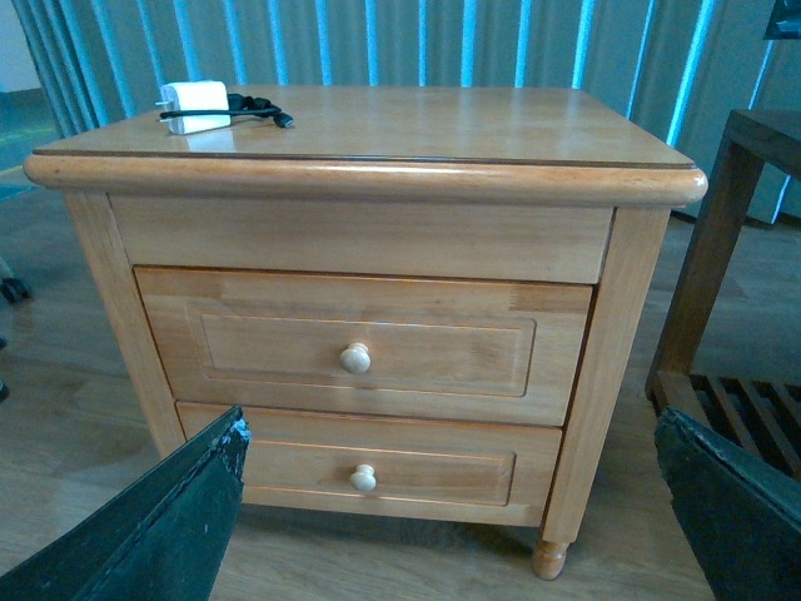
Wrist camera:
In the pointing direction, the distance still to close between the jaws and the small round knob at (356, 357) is 25.8 cm.
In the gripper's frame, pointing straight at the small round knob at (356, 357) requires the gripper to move down.
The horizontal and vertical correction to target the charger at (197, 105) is 17.1 cm to the left and 1.1 cm up.
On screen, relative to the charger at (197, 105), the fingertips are lower.
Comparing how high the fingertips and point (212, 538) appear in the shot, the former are higher.
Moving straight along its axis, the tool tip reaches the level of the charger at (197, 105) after 34.2 cm.
